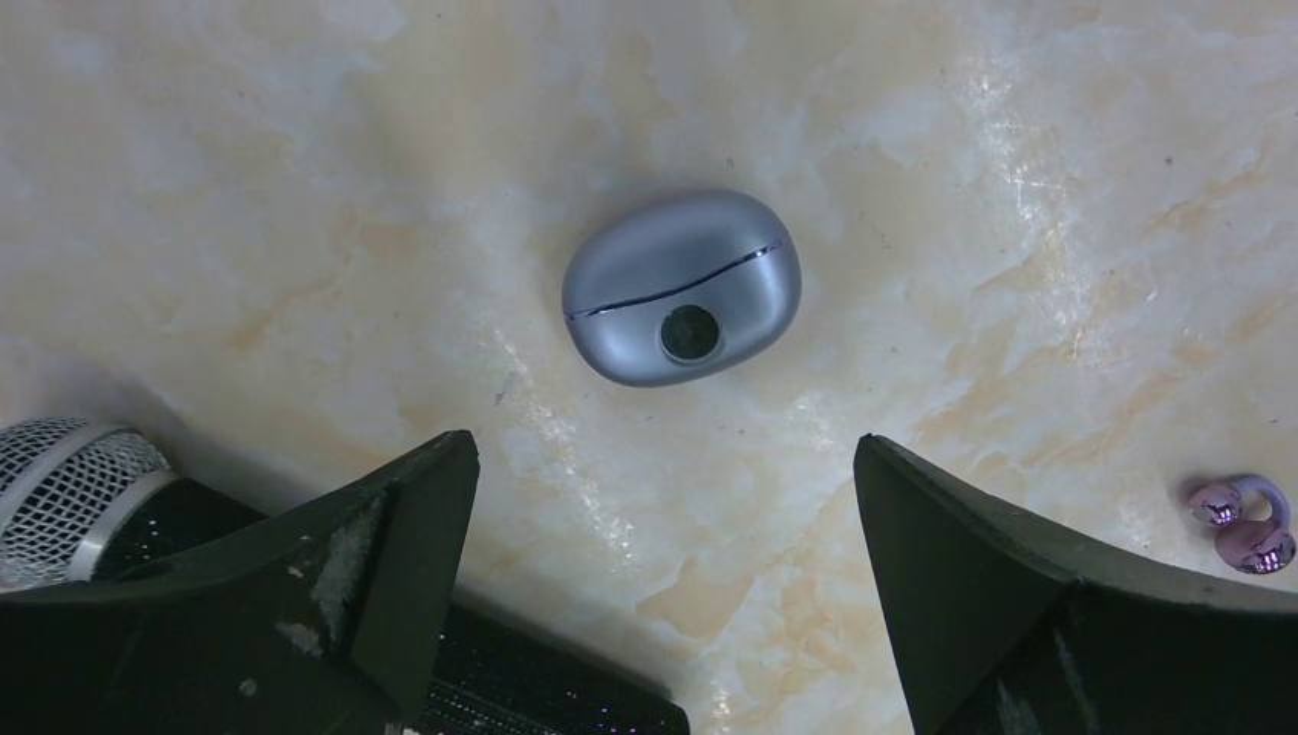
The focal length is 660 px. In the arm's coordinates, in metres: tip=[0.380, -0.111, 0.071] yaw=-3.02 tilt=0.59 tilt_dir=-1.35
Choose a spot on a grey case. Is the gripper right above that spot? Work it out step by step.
Grey case: pixel (683, 282)
Where the gripper would land: (671, 381)
Error right in the image ≈ 0.004 m
Error up in the image ≈ 0.035 m
Image right, in the arm's axes = (cos(yaw), sin(yaw)) = (cos(-3.02), sin(-3.02)) = (-0.993, -0.121)
Image up, in the arm's axes = (-sin(yaw), cos(yaw)) = (0.121, -0.993)
Move = error right · image right + error up · image up = 0.004 · (-0.993, -0.121) + 0.035 · (0.121, -0.993) = (0.000, -0.035) m
New position = tip + move = (0.380, -0.111) + (0.000, -0.035) = (0.380, -0.146) m
Length of the move = √(0.000² + (-0.035)²) = 0.035 m
Lined up (within 0.02 m)? 0.035 ≥ 0.02, so no
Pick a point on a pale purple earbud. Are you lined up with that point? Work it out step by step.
Pale purple earbud: pixel (1255, 542)
Where the gripper would land: (671, 381)
Error right in the image ≈ 0.176 m
Error up in the image ≈ -0.043 m
Image right, in the arm's axes = (cos(yaw), sin(yaw)) = (cos(-3.02), sin(-3.02)) = (-0.993, -0.121)
Image up, in the arm's axes = (-sin(yaw), cos(yaw)) = (0.121, -0.993)
Move = error right · image right + error up · image up = 0.176 · (-0.993, -0.121) + (-0.043) · (0.121, -0.993) = (-0.180, 0.021) m
New position = tip + move = (0.380, -0.111) + (-0.180, 0.021) = (0.200, -0.090) m
Length of the move = √((-0.180)² + 0.021²) = 0.181 m
Lined up (within 0.02 m)? 0.181 ≥ 0.02, so no
